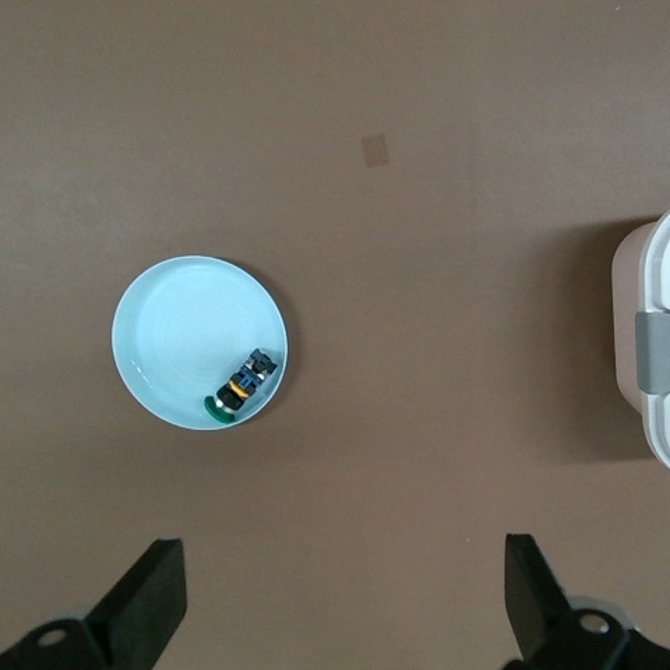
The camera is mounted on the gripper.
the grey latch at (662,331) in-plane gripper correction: 22.3 cm to the right; 4.8 cm up.
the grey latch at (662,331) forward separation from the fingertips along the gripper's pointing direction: 25.1 cm.
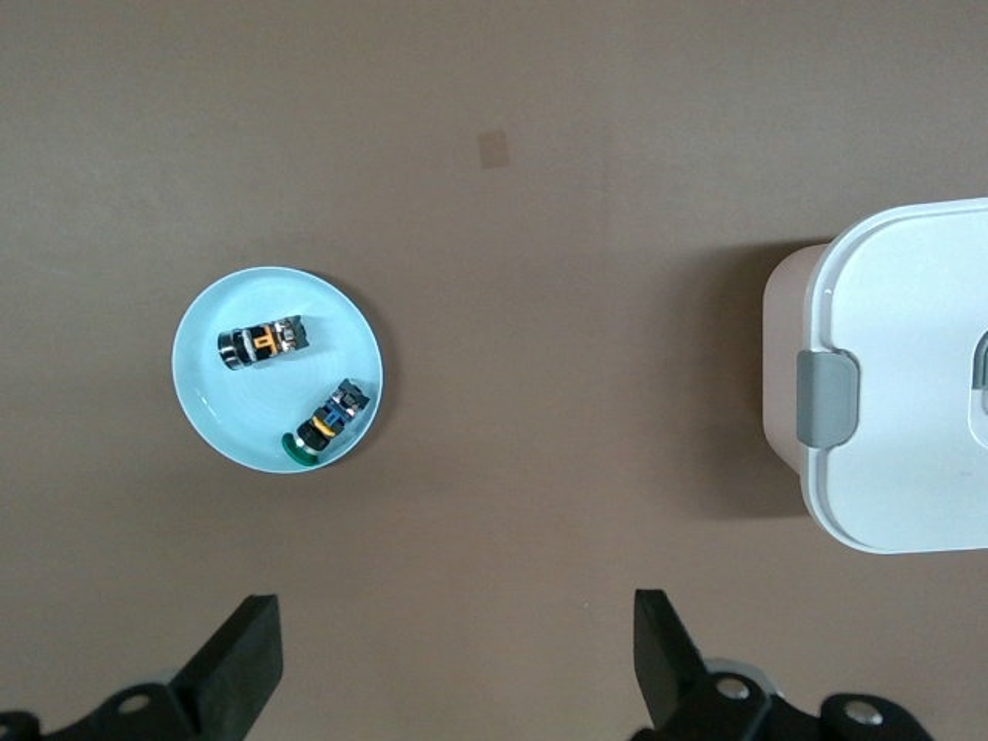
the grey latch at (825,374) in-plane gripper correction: 22.1 cm to the right; 4.4 cm up.
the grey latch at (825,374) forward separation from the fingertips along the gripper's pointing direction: 22.7 cm.
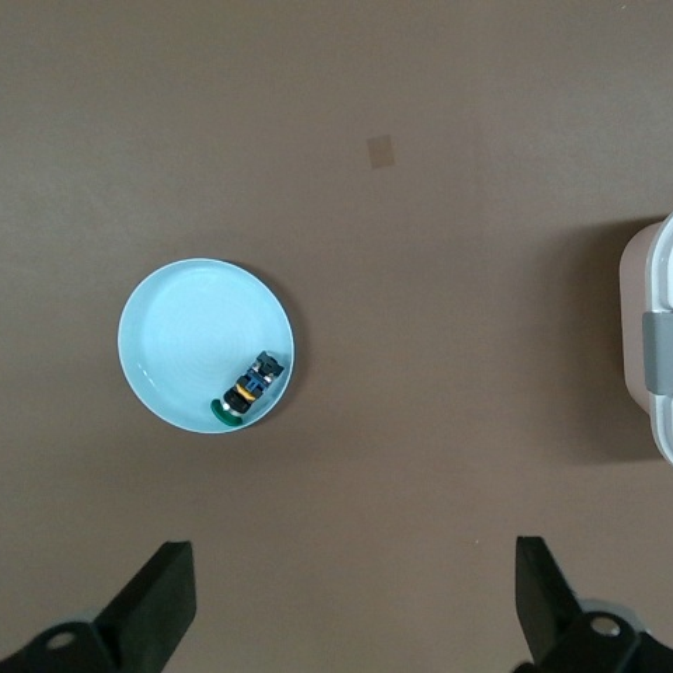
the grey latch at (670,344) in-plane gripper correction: 22.1 cm to the right; 3.9 cm up.
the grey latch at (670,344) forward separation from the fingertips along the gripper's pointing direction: 25.1 cm.
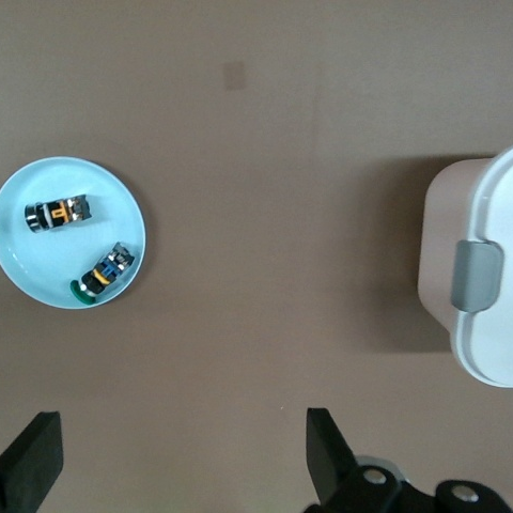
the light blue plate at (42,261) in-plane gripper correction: 20.3 cm to the left; 3.1 cm up.
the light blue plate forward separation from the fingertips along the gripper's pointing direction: 35.4 cm.
